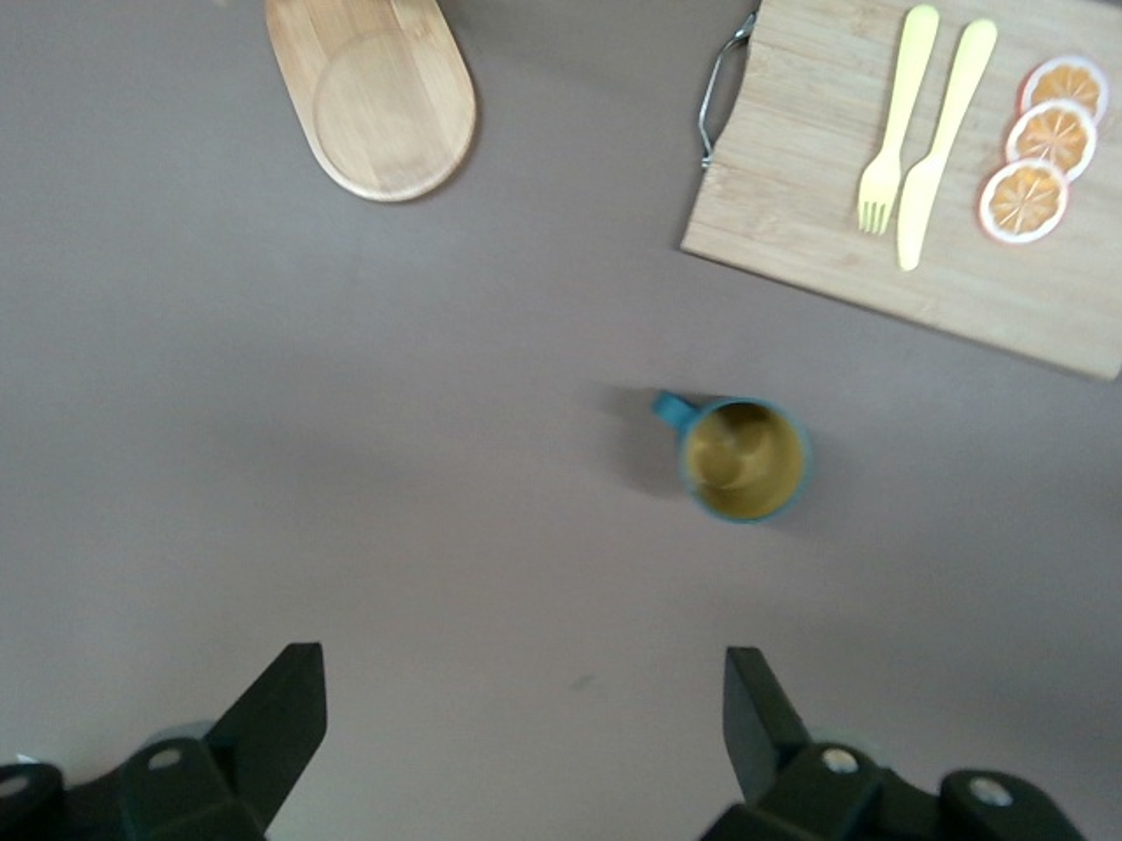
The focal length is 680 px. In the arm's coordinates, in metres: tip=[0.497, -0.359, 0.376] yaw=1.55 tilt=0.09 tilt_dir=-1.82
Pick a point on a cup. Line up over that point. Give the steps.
Cup: at (742, 447)
Going straight down, the gripper lands at: (595, 472)
Error right in the image ≈ 0.115 m
Error up in the image ≈ 0.019 m
Image right, in the arm's axes = (cos(yaw), sin(yaw)) = (cos(1.55), sin(1.55)) = (0.021, 1.000)
Image up, in the arm's axes = (-sin(yaw), cos(yaw)) = (-1.000, 0.021)
Move = error right · image right + error up · image up = 0.115 · (0.021, 1.000) + 0.019 · (-1.000, 0.021) = (-0.017, 0.115) m
Goal = tip + move = (0.497, -0.359) + (-0.017, 0.115) = (0.480, -0.244) m
Distance to move = √((-0.017)² + 0.115²) = 0.116 m
Lined up before the move (within 0.02 m)? 0.116 ≥ 0.02, so no
